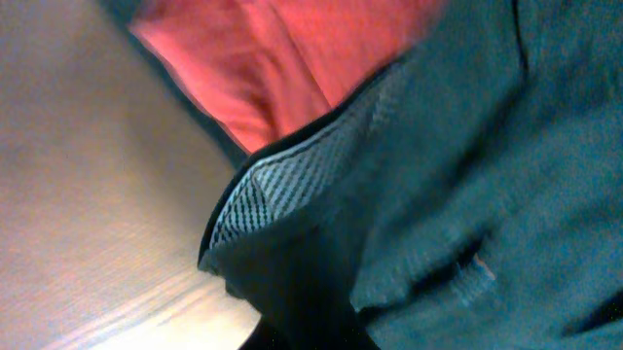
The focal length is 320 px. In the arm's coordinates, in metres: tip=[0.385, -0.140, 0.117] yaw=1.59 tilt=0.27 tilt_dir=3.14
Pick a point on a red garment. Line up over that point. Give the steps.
Red garment: pixel (283, 58)
Where the gripper would land: (308, 194)
Offset right in the image ≈ -0.015 m
Offset up in the image ≈ 0.087 m
Image right, in the arm's axes = (cos(yaw), sin(yaw)) = (cos(1.59), sin(1.59)) = (-0.019, 1.000)
Image up, in the arm's axes = (-sin(yaw), cos(yaw)) = (-1.000, -0.019)
Move = offset right × image right + offset up × image up = -0.015 × (-0.019, 1.000) + 0.087 × (-1.000, -0.019) = (-0.087, -0.017) m
Goal = tip + move = (0.385, -0.140) + (-0.087, -0.017) = (0.298, -0.157) m
Length of the move = √((-0.087)² + (-0.017)²) = 0.089 m
Lined up to begin with (within 0.02 m)? 0.089 ≥ 0.02, so no
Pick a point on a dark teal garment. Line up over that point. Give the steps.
Dark teal garment: pixel (458, 175)
Where the gripper would land: (308, 194)
Offset right in the image ≈ 0.105 m
Offset up in the image ≈ 0.013 m
Image right, in the arm's axes = (cos(yaw), sin(yaw)) = (cos(1.59), sin(1.59)) = (-0.019, 1.000)
Image up, in the arm's axes = (-sin(yaw), cos(yaw)) = (-1.000, -0.019)
Move = offset right × image right + offset up × image up = 0.105 × (-0.019, 1.000) + 0.013 × (-1.000, -0.019) = (-0.015, 0.105) m
Goal = tip + move = (0.385, -0.140) + (-0.015, 0.105) = (0.370, -0.035) m
Length of the move = √((-0.015)² + 0.105²) = 0.106 m
Lined up to begin with (within 0.02 m)? 0.106 ≥ 0.02, so no
